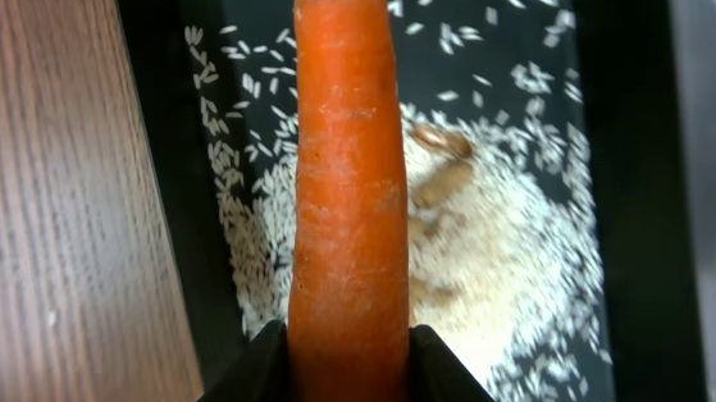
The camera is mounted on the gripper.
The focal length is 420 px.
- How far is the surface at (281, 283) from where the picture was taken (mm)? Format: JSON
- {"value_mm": 179}
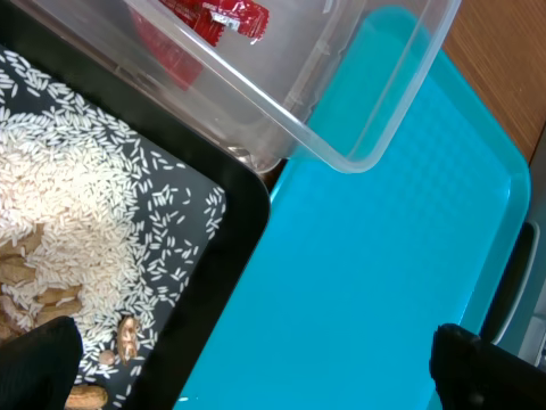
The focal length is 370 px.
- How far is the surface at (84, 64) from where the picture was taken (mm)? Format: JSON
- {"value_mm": 173}
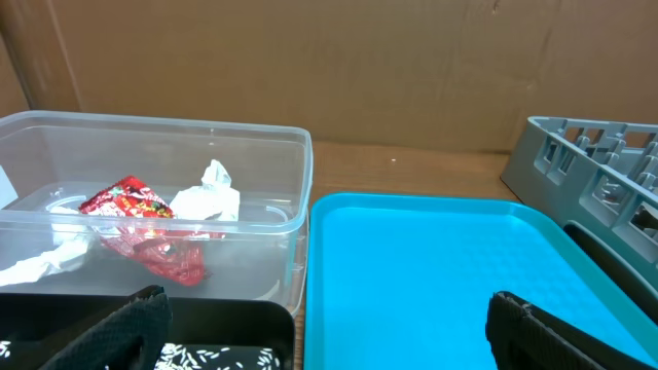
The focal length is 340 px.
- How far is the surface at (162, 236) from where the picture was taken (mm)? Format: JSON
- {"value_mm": 228}
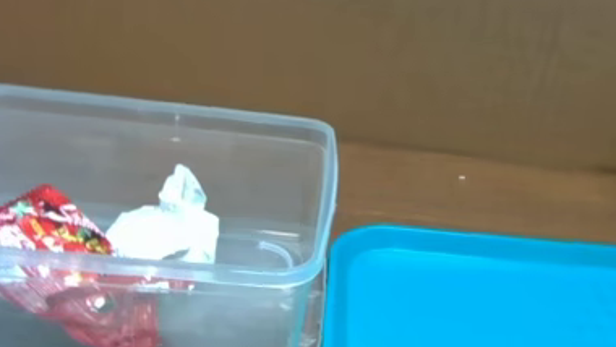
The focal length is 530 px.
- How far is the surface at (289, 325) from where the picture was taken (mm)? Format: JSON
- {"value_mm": 243}
